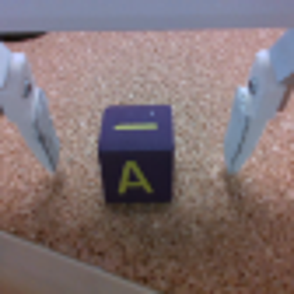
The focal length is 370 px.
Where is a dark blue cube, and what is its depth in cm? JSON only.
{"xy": [138, 152], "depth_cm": 16.2}
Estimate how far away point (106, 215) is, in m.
0.179
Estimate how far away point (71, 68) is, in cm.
28.6
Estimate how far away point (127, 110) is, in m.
0.182
